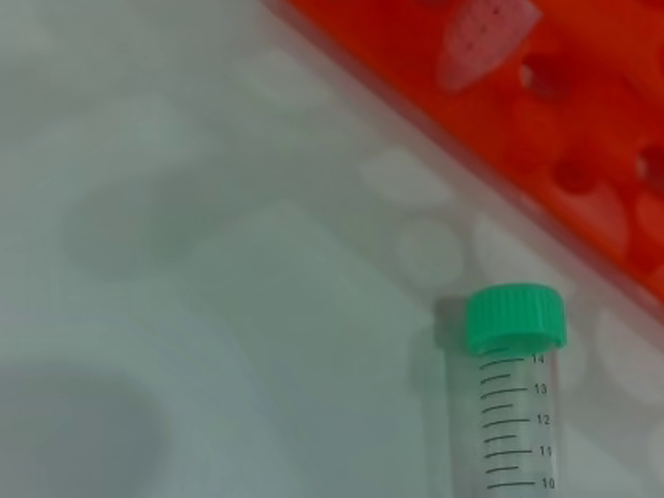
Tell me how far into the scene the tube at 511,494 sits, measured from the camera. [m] 0.187 metres
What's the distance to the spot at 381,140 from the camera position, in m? 0.215 metres
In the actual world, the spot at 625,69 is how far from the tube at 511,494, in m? 0.083 metres
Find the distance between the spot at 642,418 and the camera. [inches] 8.3 inches
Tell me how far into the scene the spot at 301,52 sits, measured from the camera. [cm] 21.6 centimetres
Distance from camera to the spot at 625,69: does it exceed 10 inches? no
